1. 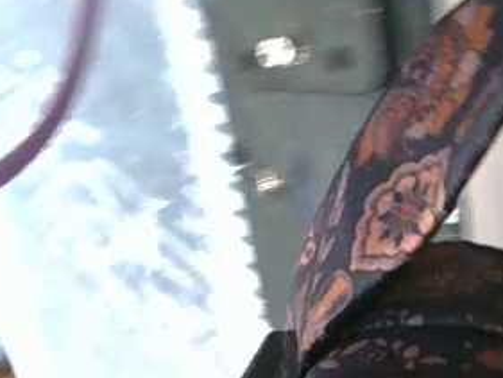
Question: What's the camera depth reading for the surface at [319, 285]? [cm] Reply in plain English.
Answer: Roughly 11.2 cm from the viewpoint.

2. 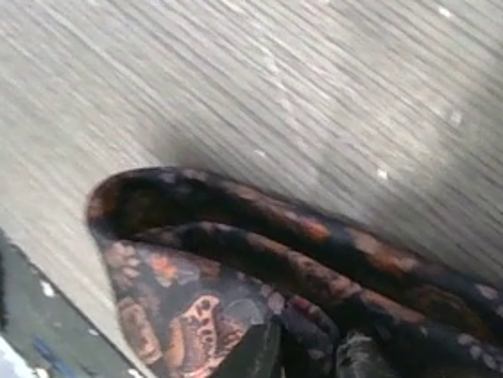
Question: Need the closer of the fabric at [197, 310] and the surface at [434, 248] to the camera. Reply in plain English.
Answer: The closer one is the surface at [434, 248].

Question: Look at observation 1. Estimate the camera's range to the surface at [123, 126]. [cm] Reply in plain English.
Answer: Approximately 35.7 cm.

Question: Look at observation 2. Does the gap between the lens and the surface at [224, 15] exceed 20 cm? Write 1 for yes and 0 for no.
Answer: 0

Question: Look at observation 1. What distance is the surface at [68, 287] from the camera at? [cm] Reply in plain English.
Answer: It's about 49.9 cm away.

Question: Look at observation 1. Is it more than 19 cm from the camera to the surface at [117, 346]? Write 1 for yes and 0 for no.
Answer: 1

